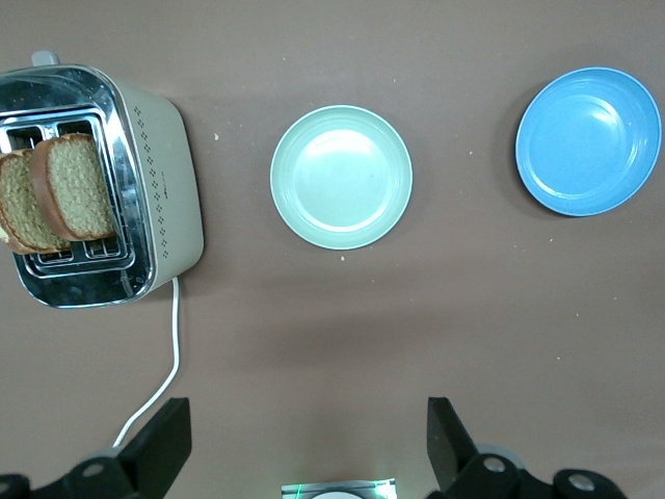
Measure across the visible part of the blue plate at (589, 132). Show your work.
Real span ≈ 19.8 cm
Opposite edges: (589, 68), (589, 214)
Span in the image = 214 - 68 = 146 px
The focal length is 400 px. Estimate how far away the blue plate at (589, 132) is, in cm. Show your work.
Distance = focal length × real span / span in the image = 400 × 19.8 / 146 = 54.2 cm
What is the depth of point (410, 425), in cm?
66.2
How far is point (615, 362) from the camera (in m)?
0.633
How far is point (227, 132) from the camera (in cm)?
57.5
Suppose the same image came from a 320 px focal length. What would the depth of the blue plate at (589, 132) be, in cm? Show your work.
Distance = focal length × real span / span in the image = 320 × 19.8 / 146 = 43.4 cm
